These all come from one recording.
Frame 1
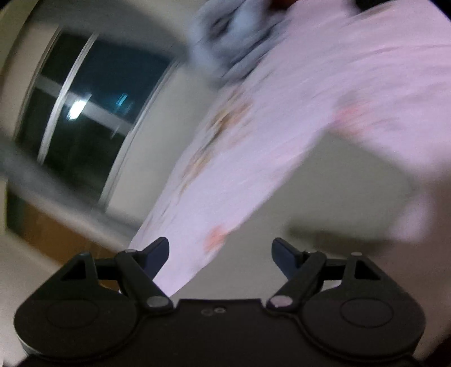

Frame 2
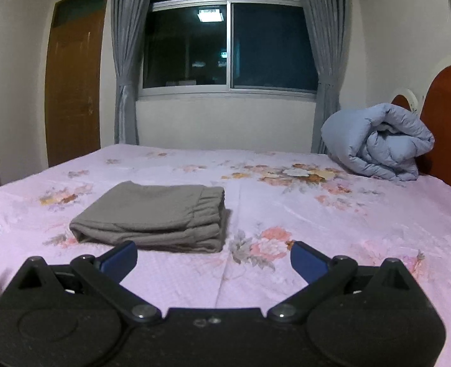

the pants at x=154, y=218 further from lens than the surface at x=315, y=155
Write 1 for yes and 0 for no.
0

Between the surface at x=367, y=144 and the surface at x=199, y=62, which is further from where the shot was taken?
surface at x=199, y=62

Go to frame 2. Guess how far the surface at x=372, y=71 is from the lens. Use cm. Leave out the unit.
152.4

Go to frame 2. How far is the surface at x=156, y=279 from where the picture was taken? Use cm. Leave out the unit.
30.8

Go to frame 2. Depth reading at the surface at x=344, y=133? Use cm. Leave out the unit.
92.7

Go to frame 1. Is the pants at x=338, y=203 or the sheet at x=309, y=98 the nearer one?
pants

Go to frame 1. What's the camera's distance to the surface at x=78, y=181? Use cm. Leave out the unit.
181.4

